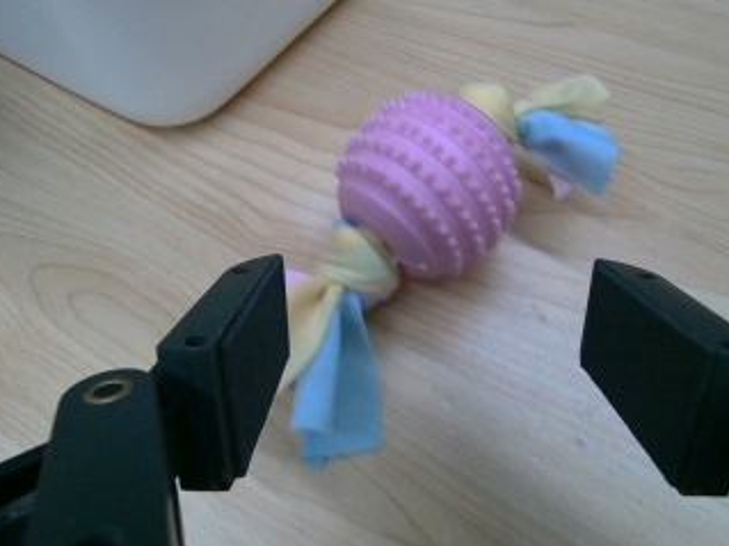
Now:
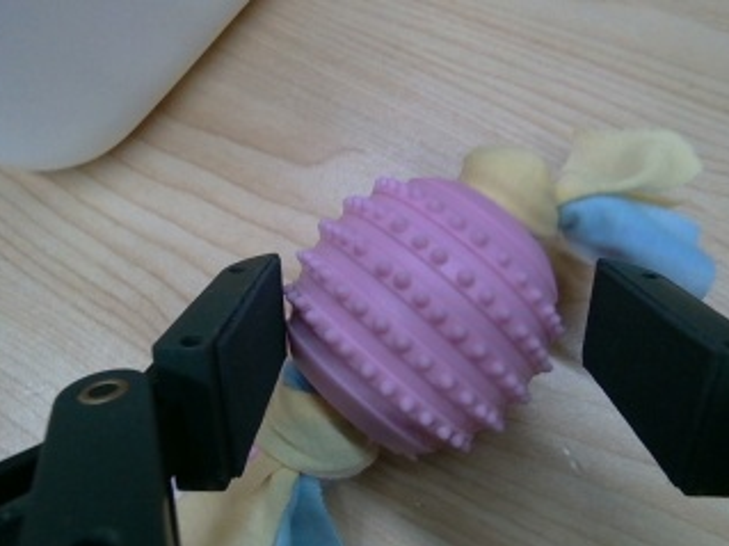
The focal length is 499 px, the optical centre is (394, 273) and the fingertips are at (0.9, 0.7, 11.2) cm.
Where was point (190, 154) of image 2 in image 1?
[263, 121]
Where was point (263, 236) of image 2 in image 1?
[315, 172]
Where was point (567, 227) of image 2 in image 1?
[523, 132]
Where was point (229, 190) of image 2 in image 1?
[290, 143]
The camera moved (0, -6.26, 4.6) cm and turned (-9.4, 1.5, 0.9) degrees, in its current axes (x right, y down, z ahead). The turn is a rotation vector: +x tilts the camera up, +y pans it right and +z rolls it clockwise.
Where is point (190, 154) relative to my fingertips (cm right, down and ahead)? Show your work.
Match in image 1: (263, 121)
Lens distortion: small
Corrected for the turn = (263, 121) rotated by (9.4, -1.5, -0.9) degrees = (236, 27)
Shift in y = 27 - 154 = -127 px
Pixels from centre = 27 - 273 = -246 px
Depth = (focal length * move down - pixels from centre * move ahead) / shift = (499 * (-6.26) - (-246) * 4.6) / (-127) = (-3123.74 - (-1131.6)) / (-127) = -1992.14 / (-127) = 15.7 cm
Right of the camera = (x - centre x) * depth / focal length = (190 - 394) * 15.7 / 499 = -6.4 cm
Down from the camera = (y - centre y) * depth / focal length = (154 - 273) * 15.7 / 499 = -3.7 cm
From the fingertips = (right, down, depth) - fingertips = (-6.4, -3.7, 15.7) - (0.9, 0.7, 11.2) = (-7.3, -4.4, 4.5) cm
Between the fingers? no
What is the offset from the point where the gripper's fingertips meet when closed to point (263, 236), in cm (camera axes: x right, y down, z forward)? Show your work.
Match in image 1: (315, 172)
Lens distortion: small
Corrected for the turn = (315, 172) rotated by (9.4, -1.5, -0.9) degrees = (295, 84)
Shift in y = 84 - 236 = -152 px
Pixels from centre = 84 - 273 = -189 px
Depth = (focal length * move down - pixels from centre * move ahead) / shift = (499 * (-6.26) - (-189) * 4.6) / (-152) = (-3123.74 - (-869.4)) / (-152) = -2254.34 / (-152) = 14.8 cm
Right of the camera = (x - centre x) * depth / focal length = (263 - 394) * 14.8 / 499 = -3.9 cm
Down from the camera = (y - centre y) * depth / focal length = (236 - 273) * 14.8 / 499 = -1.1 cm
From the fingertips = (right, down, depth) - fingertips = (-3.9, -1.1, 14.8) - (0.9, 0.7, 11.2) = (-4.8, -1.8, 3.6) cm
Between the fingers? no
